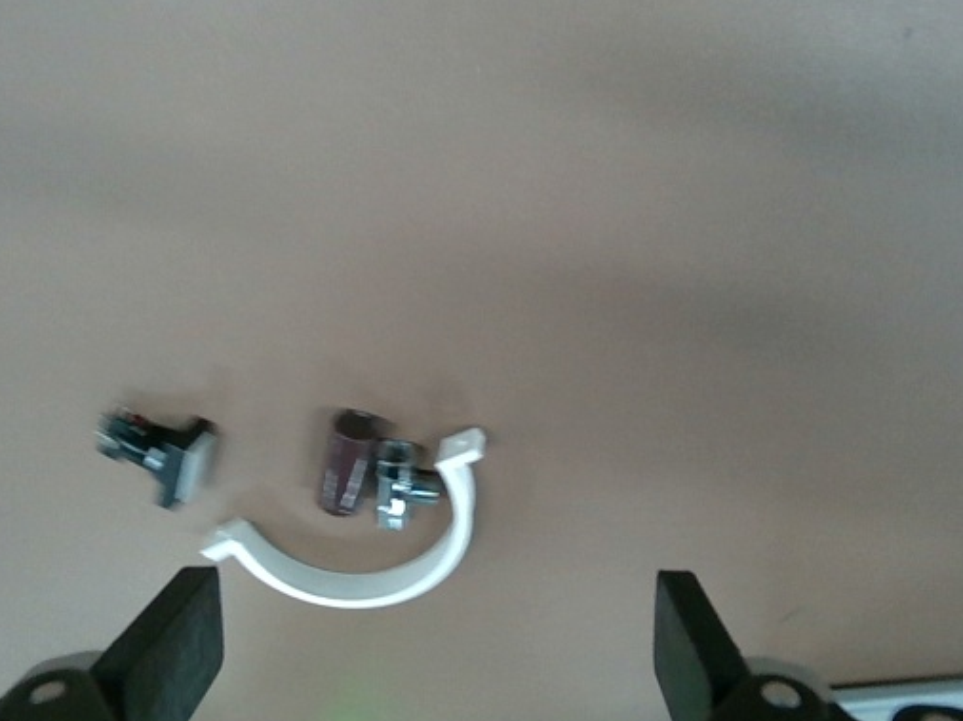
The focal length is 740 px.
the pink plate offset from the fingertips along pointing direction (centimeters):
no pink plate in view
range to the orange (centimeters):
no orange visible
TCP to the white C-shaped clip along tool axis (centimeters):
33
